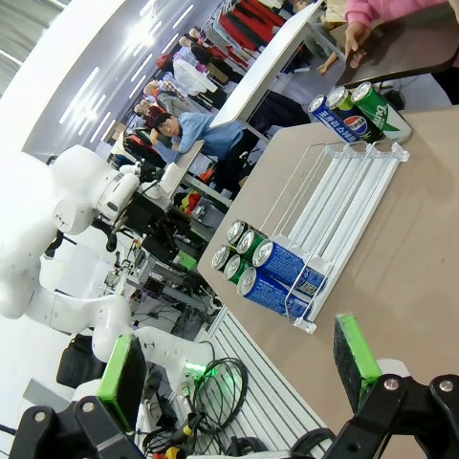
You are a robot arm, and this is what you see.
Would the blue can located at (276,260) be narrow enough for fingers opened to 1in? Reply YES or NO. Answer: NO.
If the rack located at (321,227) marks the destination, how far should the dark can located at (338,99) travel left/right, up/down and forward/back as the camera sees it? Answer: 1.1in to the left, then 10.0in down, then 2.8in forward.
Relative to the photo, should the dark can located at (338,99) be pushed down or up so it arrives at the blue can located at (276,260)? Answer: Down.
